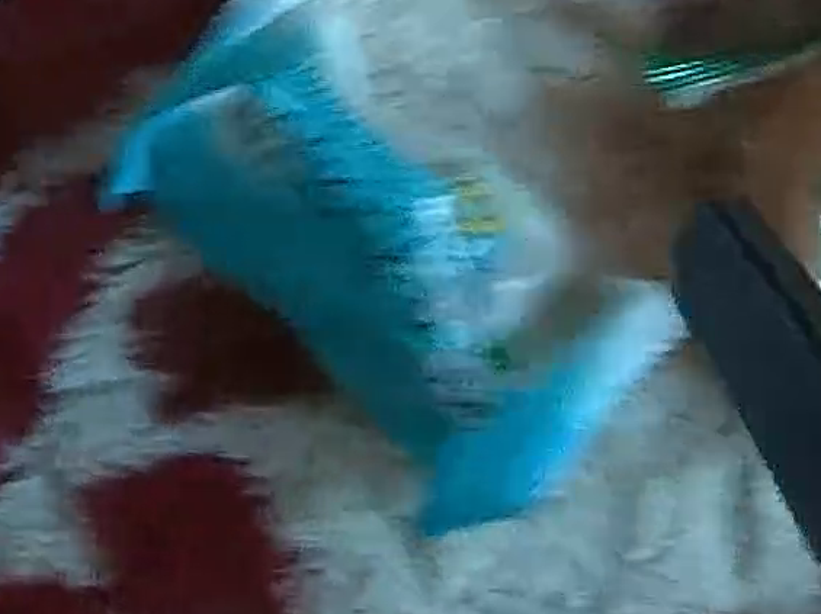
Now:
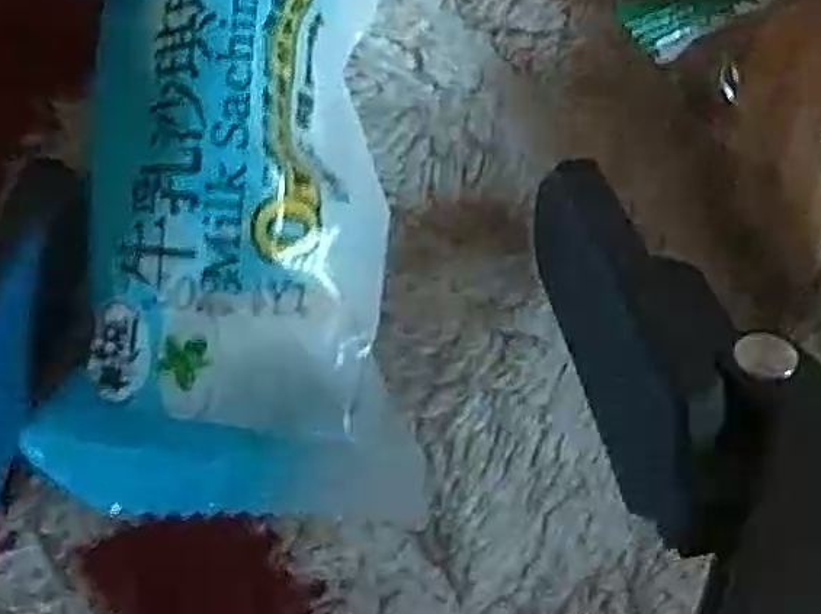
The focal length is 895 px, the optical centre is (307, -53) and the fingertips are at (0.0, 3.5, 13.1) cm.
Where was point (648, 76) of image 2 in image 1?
[673, 121]
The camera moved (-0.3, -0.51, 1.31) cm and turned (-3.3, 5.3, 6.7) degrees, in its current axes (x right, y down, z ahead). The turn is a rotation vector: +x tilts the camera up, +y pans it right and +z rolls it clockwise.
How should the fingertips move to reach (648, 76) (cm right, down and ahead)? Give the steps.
Same point in image 1: (673, 121)
Lens distortion: too large to triangulate
Depth ≈ 13.7 cm
Right of the camera ≈ 5.5 cm
Down from the camera ≈ 2.1 cm
Offset = (right, down, depth) − fingertips = (5.5, 2.1, 13.7) − (0.0, 3.5, 13.1) = (5.5, -1.4, 0.6) cm
Between the fingers? no
